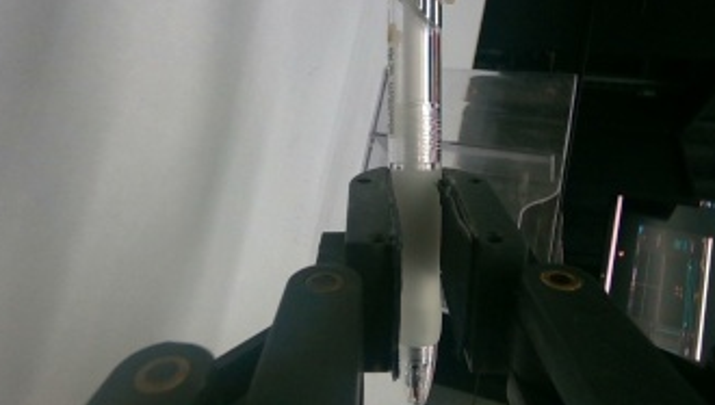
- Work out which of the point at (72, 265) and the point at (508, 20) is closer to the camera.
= point at (72, 265)
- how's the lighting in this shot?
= it's fairly dim and uneven, with a pale grey left side and a very dark right side.
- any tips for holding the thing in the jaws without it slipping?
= grip it firmly but gently around the soft frosted section, and keep it upright.
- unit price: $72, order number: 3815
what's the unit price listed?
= $72
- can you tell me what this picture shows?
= a black two-fingered gripper is holding a clear pen upright, with a pale surface on the left and a clear plastic item and dark area behind.
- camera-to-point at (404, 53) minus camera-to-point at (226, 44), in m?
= -0.065
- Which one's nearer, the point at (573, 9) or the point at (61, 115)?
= point at (61, 115)
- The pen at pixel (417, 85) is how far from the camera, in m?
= 0.082
